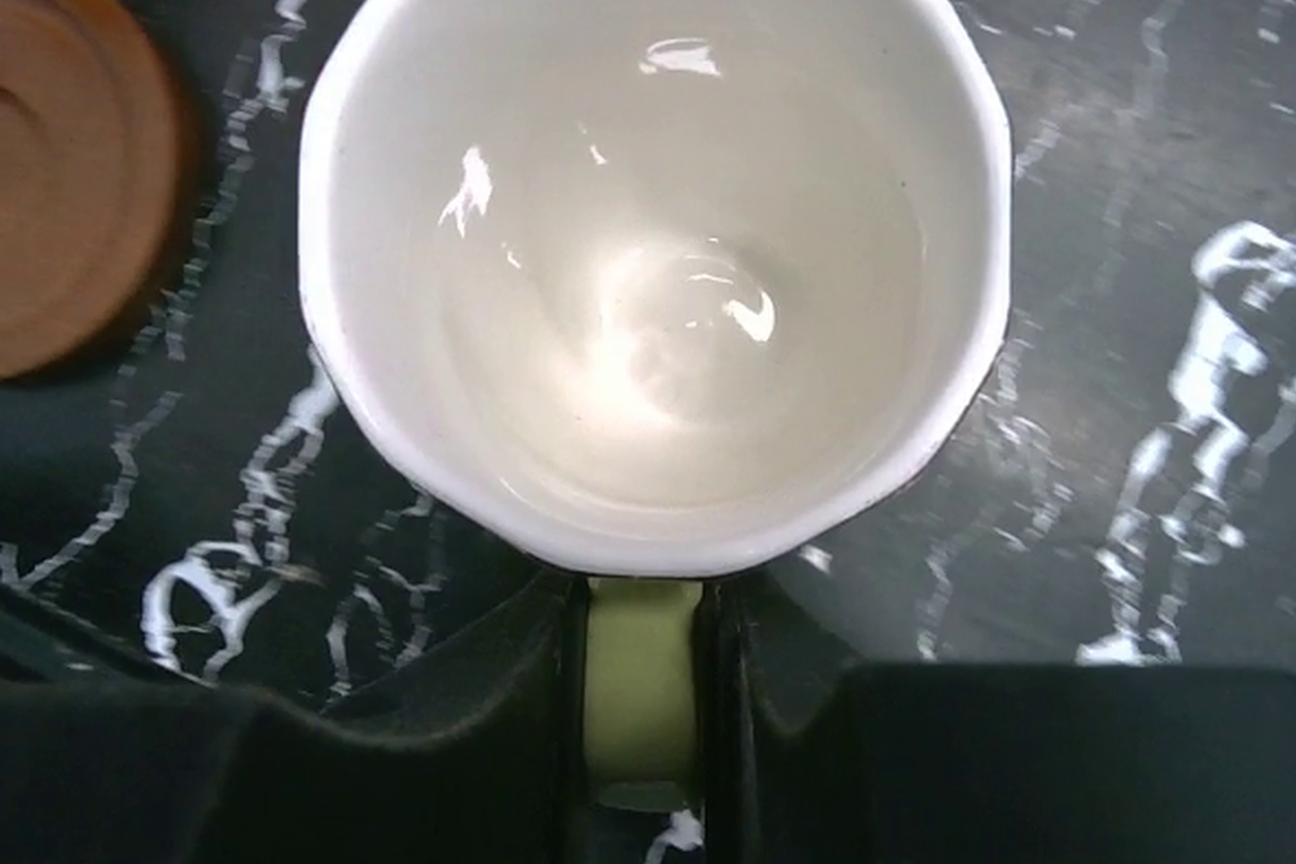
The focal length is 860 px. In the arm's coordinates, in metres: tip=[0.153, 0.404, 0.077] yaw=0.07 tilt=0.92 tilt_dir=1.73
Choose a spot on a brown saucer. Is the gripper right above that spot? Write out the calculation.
Brown saucer: at (95, 117)
Spot straight below the gripper: (690, 525)
Offset right in the image: about -0.145 m
Offset up in the image: about 0.099 m
Image right, in the arm's axes = (cos(yaw), sin(yaw)) = (cos(0.07), sin(0.07)) = (0.998, 0.070)
Image up, in the arm's axes = (-sin(yaw), cos(yaw)) = (-0.070, 0.998)
Move = offset right * image right + offset up * image up = -0.145 * (0.998, 0.070) + 0.099 * (-0.070, 0.998) = (-0.152, 0.089) m
Target = tip + move = (0.153, 0.404) + (-0.152, 0.089) = (0.001, 0.493) m
Length of the move = sqrt((-0.152)^2 + 0.089^2) = 0.176 m
Lined up (within 0.02 m)? 0.176 >= 0.02, so no
